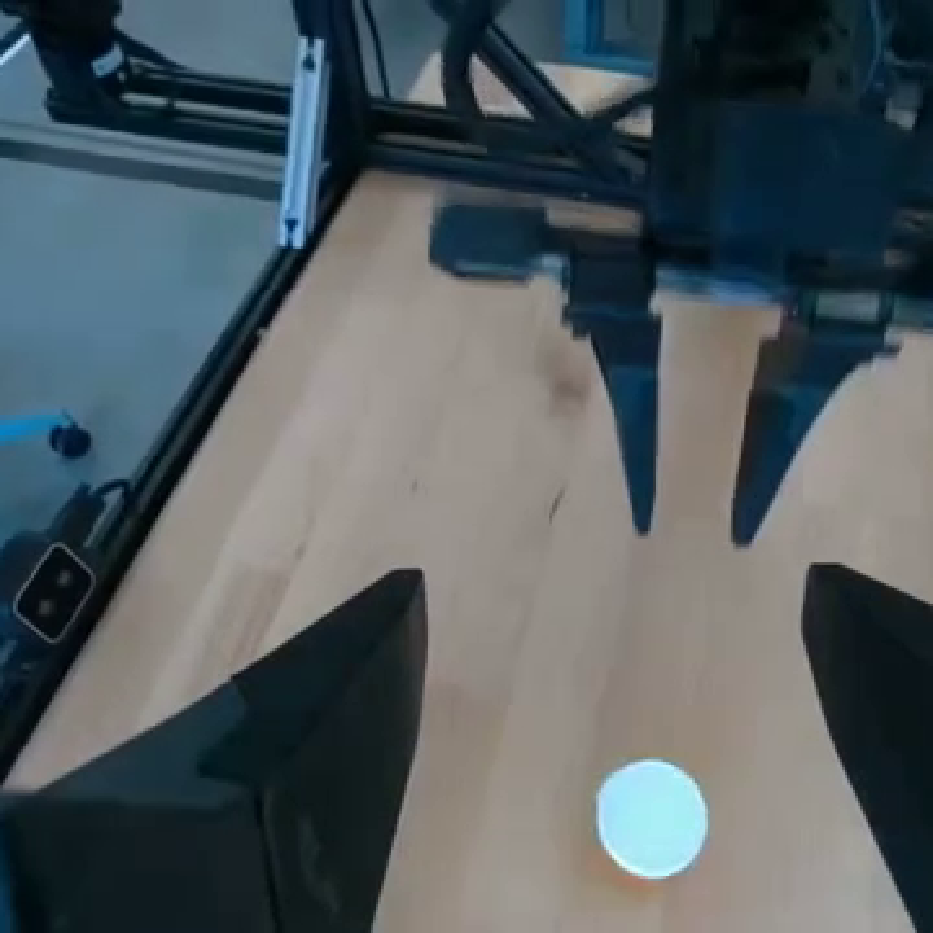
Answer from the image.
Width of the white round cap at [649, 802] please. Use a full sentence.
In reality, the white round cap at [649, 802] is 4.6 cm wide.
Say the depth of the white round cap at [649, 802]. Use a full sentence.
Seen from the camera, the white round cap at [649, 802] lies at a depth of 35.3 cm.
